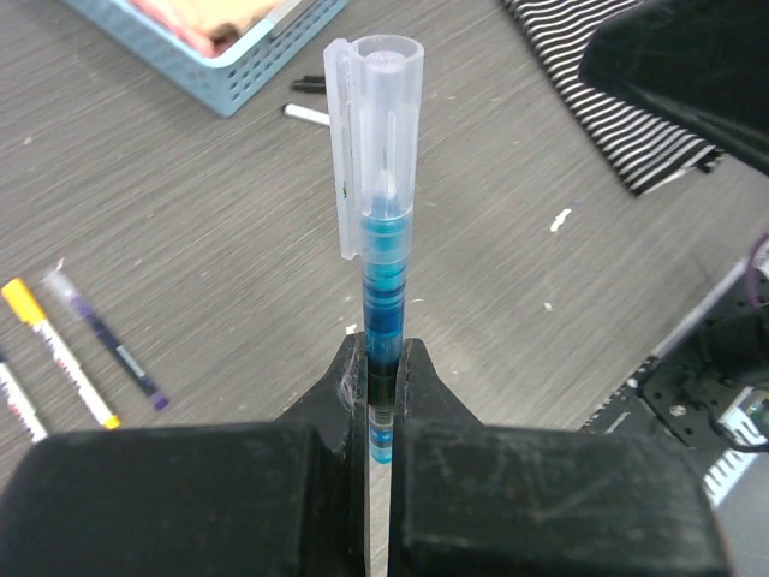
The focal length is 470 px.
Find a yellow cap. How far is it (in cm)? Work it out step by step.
Position in the image: (19, 297)
Endpoints: (9, 283), (37, 324)
Size in the image = √((37 − 9)² + (324 − 283)²) = 50 px
True size ≈ 3.9 cm
Depth = focal length × true size / size in the image = 470 × 3.9 / 50 = 36.7 cm
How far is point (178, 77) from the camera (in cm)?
41.6
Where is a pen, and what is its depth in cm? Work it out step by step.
Position in the image: (60, 285)
Endpoints: (49, 273), (166, 405)
Size in the image = √((166 − 49)² + (405 − 273)²) = 176 px
True size ≈ 14.2 cm
Depth = focal length × true size / size in the image = 470 × 14.2 / 176 = 37.9 cm
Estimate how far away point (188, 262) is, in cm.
39.3
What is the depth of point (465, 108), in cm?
48.2
